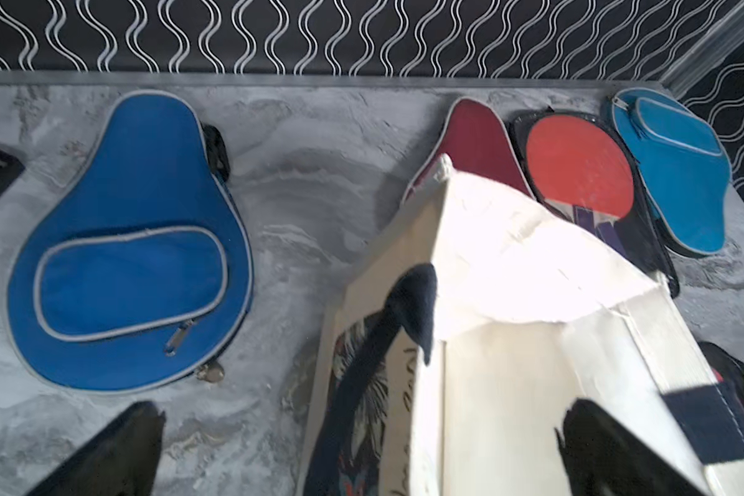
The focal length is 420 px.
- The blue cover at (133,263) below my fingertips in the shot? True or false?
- false
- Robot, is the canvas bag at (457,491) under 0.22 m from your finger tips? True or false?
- false
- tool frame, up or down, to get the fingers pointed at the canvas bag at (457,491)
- down
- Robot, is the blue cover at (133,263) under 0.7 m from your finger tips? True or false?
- true
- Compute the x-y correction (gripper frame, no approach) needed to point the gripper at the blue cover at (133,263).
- 0.202 m to the left and 0.123 m down
